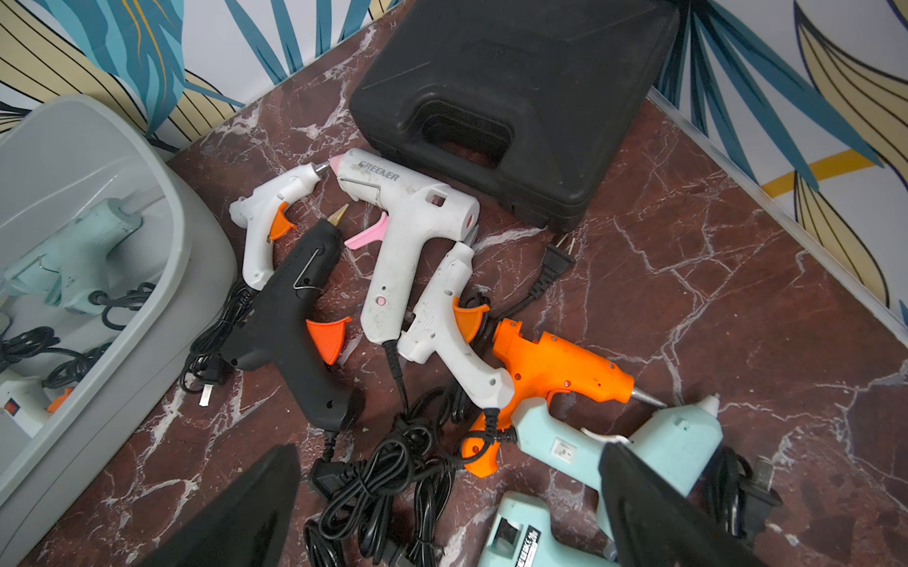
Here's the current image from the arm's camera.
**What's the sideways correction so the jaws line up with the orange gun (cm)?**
7.7 cm to the right

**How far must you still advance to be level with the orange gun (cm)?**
12.5 cm

